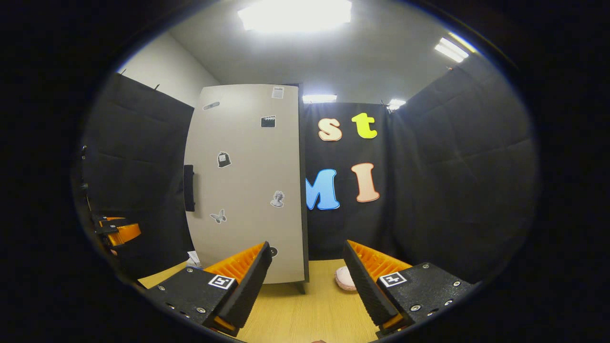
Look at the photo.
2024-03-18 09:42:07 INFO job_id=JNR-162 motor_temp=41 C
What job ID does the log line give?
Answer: JNR-162
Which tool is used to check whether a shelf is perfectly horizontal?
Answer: a spirit level
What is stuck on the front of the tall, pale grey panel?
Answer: several small stickers
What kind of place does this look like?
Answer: an indoor room with ceiling lights
What distance is the spot located at (343, 278) from the camera at? In metres, please. A rough figure will do.
Answer: About 0.48m
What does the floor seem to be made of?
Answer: wood, or a wood-look material
How much distance separates the camera from the door located at (243, 185)? In metres, please. A rough figure will do.
Answer: About 0.37m
